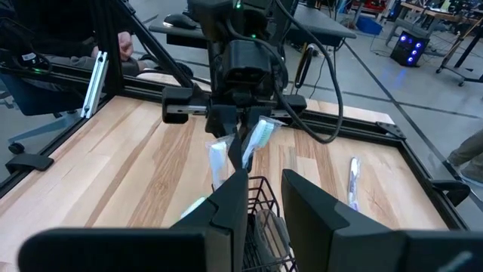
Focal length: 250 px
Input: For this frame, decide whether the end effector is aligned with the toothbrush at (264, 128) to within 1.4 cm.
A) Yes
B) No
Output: B
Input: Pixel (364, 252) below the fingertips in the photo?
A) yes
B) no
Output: A
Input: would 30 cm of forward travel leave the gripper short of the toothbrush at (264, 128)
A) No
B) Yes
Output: A
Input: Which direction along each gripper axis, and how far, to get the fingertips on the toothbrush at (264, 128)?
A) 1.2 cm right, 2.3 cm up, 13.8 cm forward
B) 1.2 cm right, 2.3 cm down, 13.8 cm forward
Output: B
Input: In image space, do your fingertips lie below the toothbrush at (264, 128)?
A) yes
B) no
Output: A
